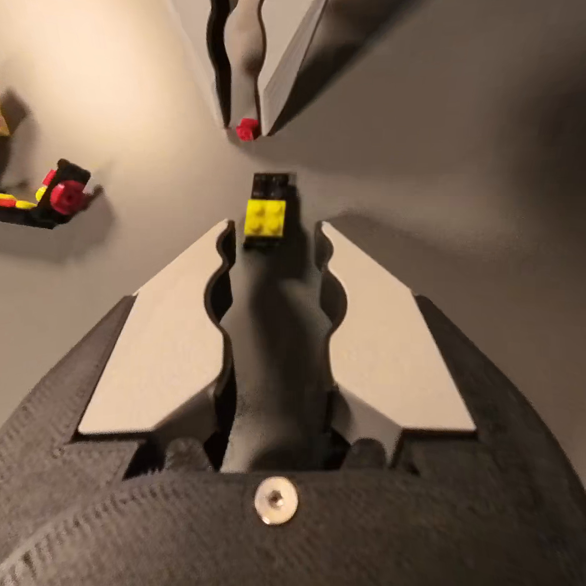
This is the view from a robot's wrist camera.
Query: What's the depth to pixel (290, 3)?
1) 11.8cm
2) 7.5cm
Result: 1
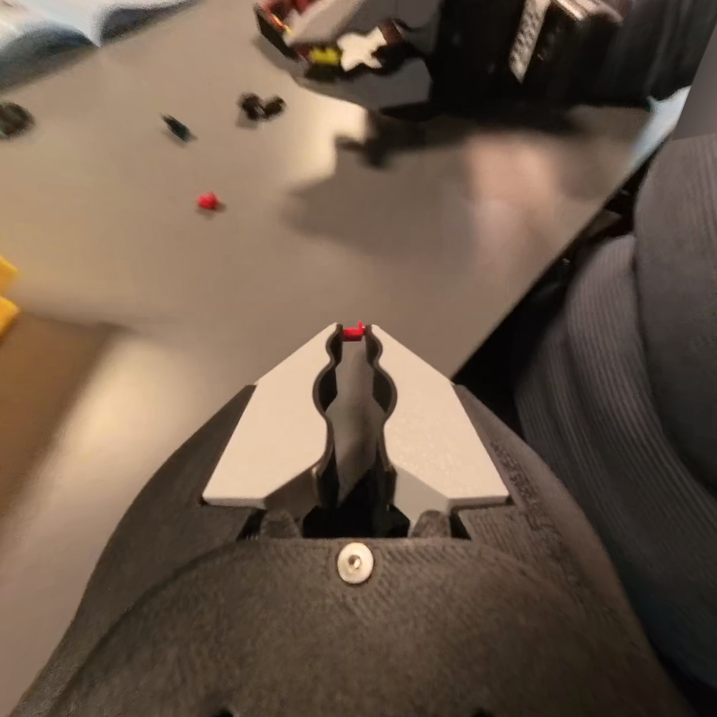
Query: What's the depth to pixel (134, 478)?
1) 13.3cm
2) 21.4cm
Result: 1
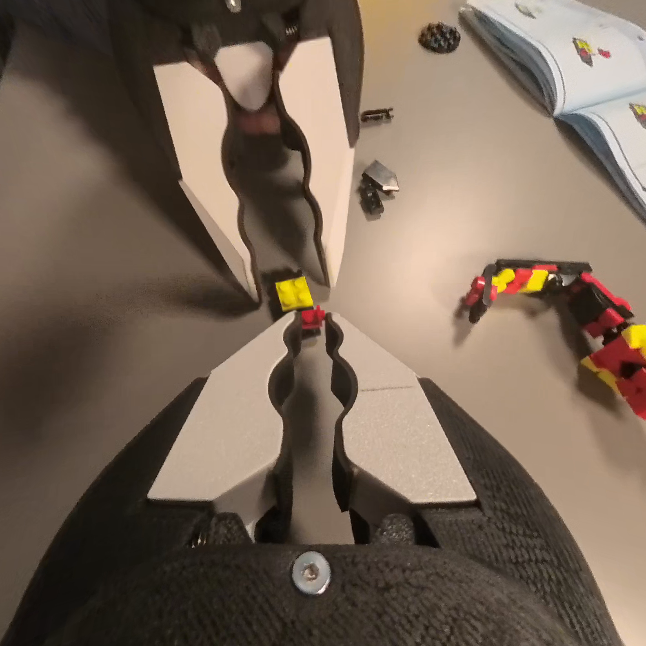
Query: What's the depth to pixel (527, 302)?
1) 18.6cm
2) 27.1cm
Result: 1
